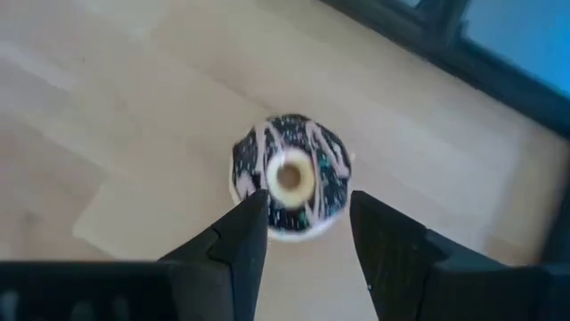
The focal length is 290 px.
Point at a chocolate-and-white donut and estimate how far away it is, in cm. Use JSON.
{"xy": [289, 145], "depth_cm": 18.6}
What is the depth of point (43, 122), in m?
0.202
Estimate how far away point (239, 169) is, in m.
0.184
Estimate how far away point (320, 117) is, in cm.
22.2
